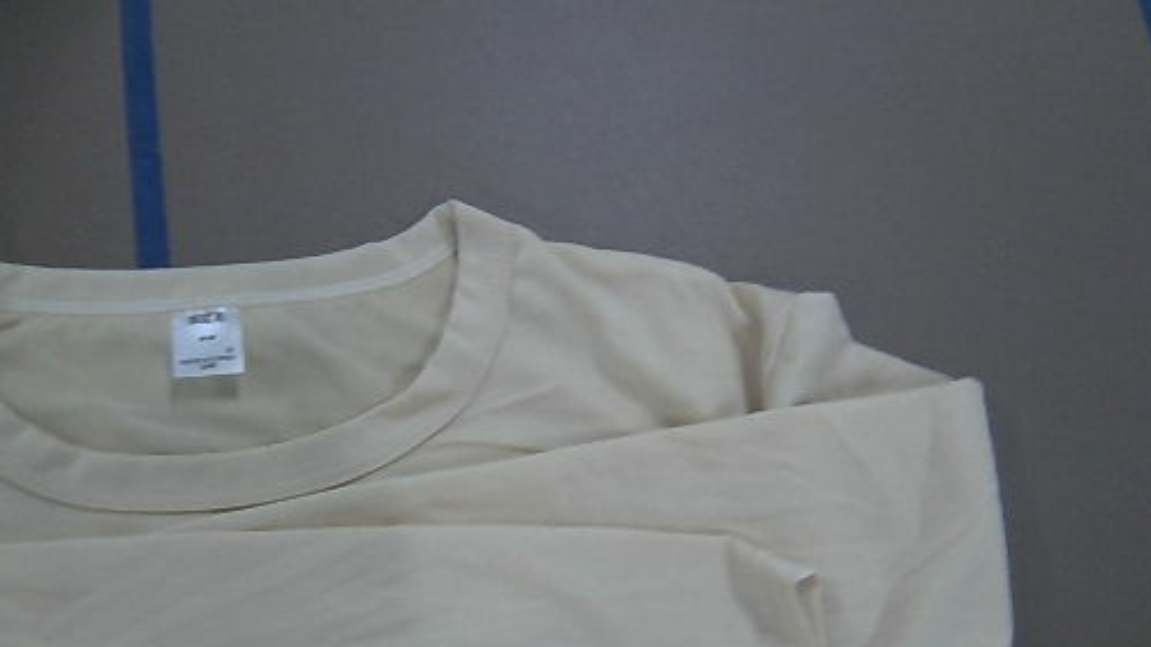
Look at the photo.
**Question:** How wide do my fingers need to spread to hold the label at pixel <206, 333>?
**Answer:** Roughly 2.1 centimetres.

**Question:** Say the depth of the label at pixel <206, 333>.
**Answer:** Roughly 33.6 centimetres.

